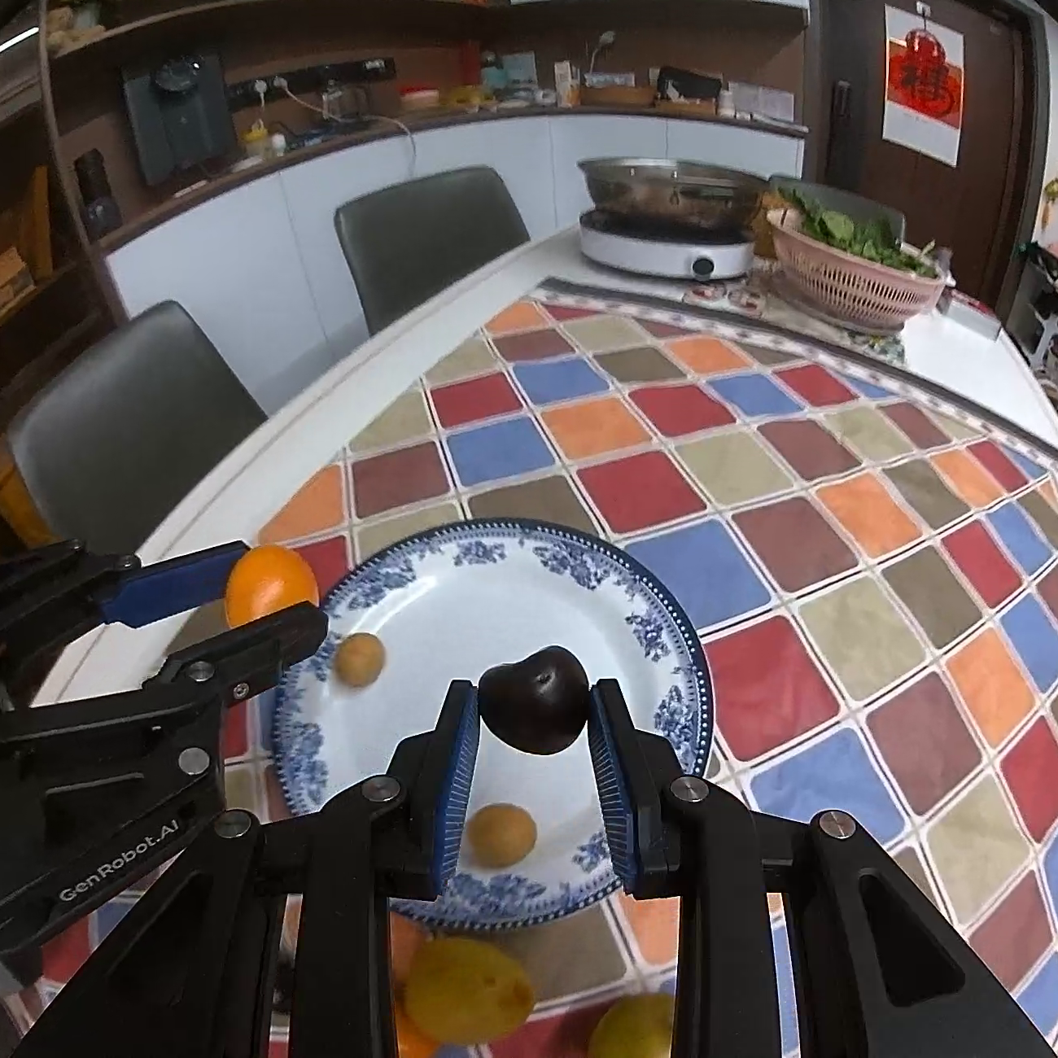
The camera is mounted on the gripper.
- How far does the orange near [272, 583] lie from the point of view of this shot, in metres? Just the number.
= 0.141
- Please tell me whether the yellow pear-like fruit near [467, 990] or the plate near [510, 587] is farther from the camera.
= plate
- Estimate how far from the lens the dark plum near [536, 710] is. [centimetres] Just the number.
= 11.3
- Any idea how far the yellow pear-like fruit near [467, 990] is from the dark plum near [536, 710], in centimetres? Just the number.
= 11.5
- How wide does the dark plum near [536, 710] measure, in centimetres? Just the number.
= 2.7
